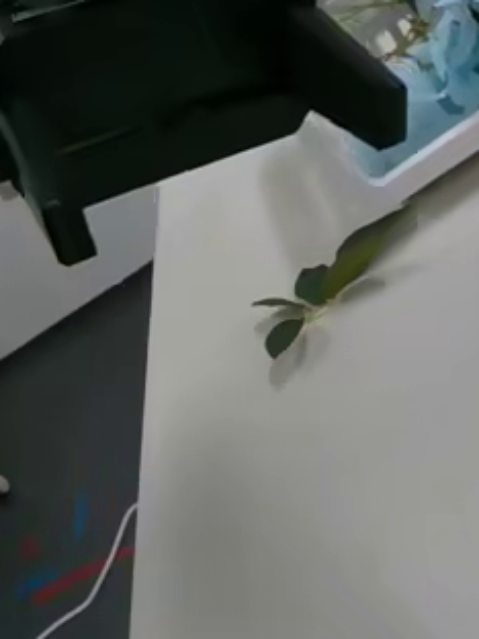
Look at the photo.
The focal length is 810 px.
Range to pixel x=428, y=349?
I'd estimate 18.6 inches.
Pixel x=269, y=334 is how far from the camera?
Somewhere near 21.9 inches.
How far do you reckon pixel x=428, y=349 is from pixel x=432, y=283?
Roughly 2.4 inches in a straight line.
Which is closer to where the photo was taken from, pixel x=205, y=474 or pixel x=473, y=371?
It's pixel x=473, y=371.
